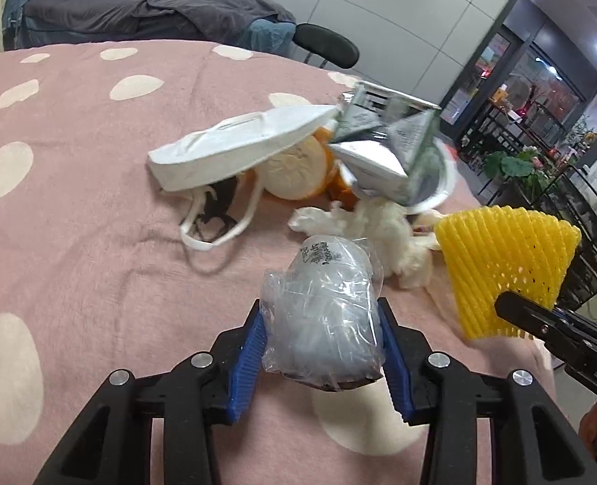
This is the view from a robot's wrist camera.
**Does the surface at [362, 260] sit beyond the 20 cm mark from the camera?**
No.

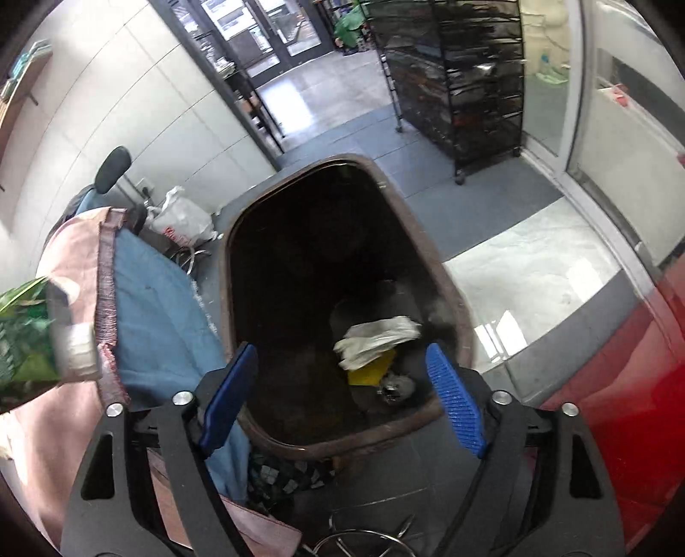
**Does the surface at [455, 85] sit beyond the 35 cm mark from the camera?**
Yes.

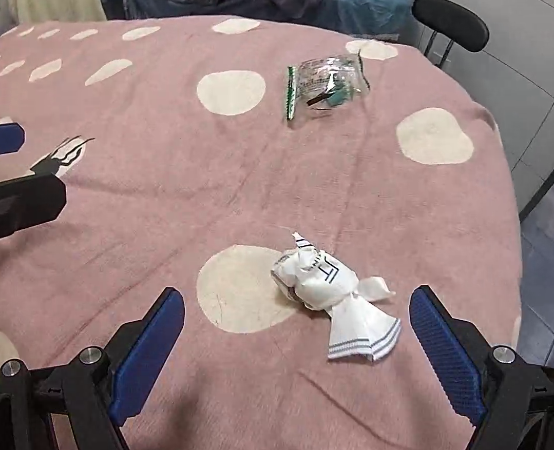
**Does the surface at [225, 26] sit beyond the 70 cm mark from the camera?**
No.

